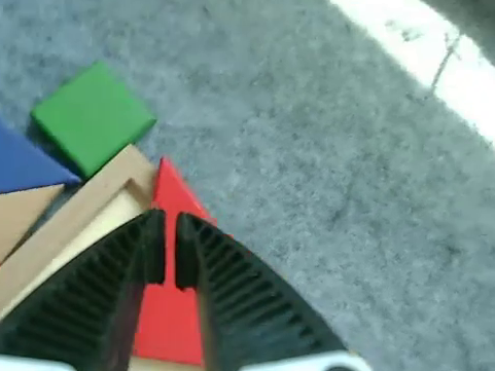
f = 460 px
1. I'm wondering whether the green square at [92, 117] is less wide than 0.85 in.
No
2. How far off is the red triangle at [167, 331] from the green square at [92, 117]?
3.2 in
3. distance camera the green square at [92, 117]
7.0 in
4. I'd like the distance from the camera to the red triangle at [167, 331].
6.2 in
